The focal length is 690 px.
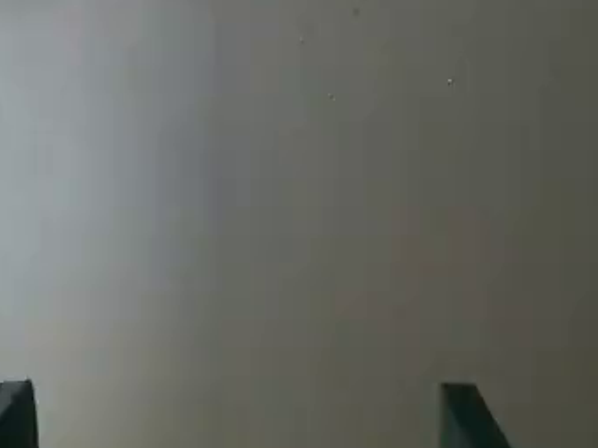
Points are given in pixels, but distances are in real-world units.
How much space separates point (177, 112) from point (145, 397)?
0.927ft

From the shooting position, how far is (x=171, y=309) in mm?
657

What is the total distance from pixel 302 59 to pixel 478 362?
331 millimetres

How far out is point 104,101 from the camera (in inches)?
23.80

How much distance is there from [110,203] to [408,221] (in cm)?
27.5

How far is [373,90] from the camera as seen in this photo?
1.969ft

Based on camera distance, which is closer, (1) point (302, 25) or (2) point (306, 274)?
(1) point (302, 25)

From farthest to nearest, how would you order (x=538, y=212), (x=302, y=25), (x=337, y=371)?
(x=337, y=371)
(x=538, y=212)
(x=302, y=25)

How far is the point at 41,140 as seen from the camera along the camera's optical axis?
61.4cm

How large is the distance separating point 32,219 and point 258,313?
0.752 feet

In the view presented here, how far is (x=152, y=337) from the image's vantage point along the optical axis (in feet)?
2.18

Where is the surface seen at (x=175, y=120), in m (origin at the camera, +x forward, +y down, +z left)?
(0.609, -0.093, 0.112)

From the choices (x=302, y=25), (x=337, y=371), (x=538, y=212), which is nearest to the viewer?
(x=302, y=25)

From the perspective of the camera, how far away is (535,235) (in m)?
0.63

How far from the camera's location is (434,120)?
60.7 cm

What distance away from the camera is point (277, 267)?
0.65 m

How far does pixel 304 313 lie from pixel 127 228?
7.22 inches

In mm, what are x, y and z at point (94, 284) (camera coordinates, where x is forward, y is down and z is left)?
(651, 57, 194)

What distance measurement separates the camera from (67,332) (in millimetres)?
665

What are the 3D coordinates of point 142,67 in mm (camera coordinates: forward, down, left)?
(596, -139, 140)

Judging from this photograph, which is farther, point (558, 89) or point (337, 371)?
point (337, 371)

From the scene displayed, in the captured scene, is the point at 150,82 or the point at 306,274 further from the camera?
the point at 306,274

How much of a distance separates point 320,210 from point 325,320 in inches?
4.19
